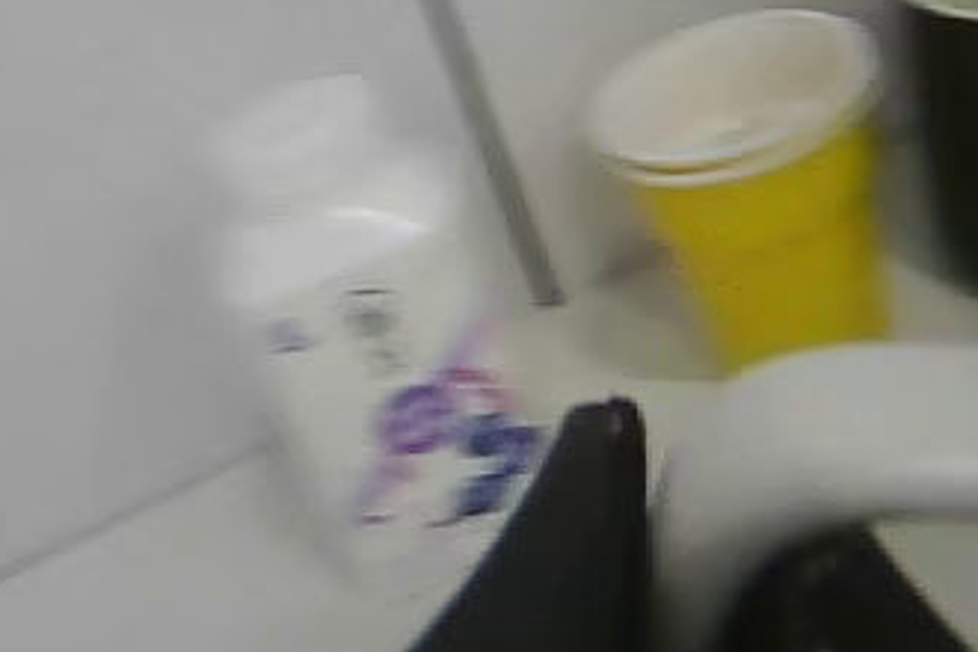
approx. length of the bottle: 5 inches
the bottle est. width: 2 inches
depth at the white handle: 3 inches
